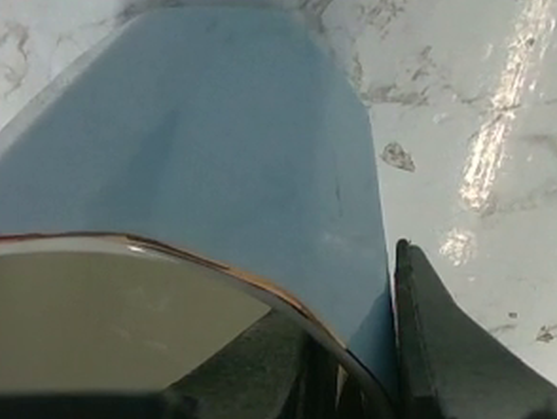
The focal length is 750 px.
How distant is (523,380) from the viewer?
0.080m

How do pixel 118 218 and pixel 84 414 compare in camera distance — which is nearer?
pixel 84 414

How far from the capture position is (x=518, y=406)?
0.234 ft

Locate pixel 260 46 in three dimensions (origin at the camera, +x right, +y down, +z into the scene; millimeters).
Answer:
(-3, -34, 157)

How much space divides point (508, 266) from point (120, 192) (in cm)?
15.8

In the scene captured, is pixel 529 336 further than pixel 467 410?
Yes

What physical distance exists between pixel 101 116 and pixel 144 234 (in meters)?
0.032

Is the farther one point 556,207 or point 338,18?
point 556,207

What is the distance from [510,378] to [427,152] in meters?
0.131

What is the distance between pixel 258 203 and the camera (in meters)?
0.102

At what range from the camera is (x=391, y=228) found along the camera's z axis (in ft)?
0.723

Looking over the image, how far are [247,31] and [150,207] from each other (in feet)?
0.267

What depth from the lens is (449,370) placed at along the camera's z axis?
8.4cm

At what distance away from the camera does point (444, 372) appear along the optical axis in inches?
3.29

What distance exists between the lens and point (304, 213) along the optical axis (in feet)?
0.348

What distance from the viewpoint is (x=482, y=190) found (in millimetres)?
211

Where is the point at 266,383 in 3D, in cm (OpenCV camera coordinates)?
(-0.1, 1.9, 8.3)
